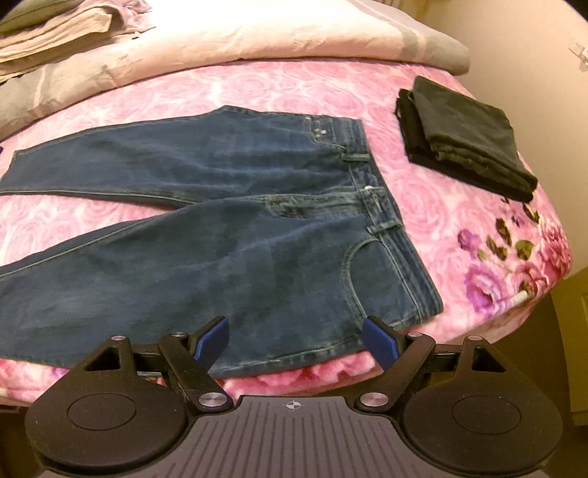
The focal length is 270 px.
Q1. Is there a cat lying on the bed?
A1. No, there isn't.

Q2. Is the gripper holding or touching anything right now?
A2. It doesn't appear to be holding anything; its jaws are open and apart.

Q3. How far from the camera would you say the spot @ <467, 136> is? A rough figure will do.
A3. 42 cm

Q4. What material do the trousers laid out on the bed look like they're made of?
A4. They seem to be made of denim.

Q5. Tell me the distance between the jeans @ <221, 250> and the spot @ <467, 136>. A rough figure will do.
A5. 50 cm

